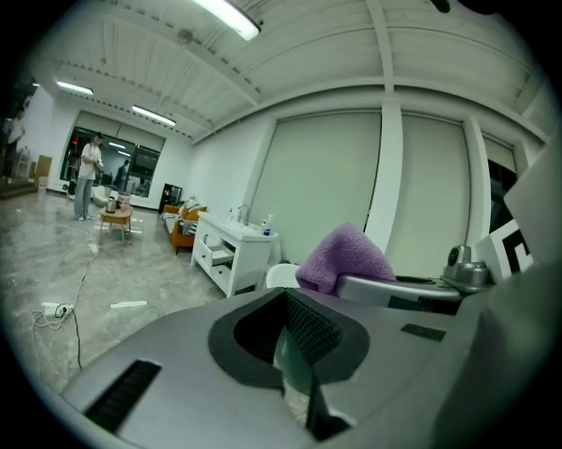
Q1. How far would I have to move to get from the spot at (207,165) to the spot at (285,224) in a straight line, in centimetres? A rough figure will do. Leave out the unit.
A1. 262

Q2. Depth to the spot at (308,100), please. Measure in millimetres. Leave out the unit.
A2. 1427

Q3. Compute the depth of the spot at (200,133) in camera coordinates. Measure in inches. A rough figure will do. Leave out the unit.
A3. 130

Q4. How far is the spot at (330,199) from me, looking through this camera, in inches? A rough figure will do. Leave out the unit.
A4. 53

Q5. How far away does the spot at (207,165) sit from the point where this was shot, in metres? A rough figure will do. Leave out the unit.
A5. 2.79

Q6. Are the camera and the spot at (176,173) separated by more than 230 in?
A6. No

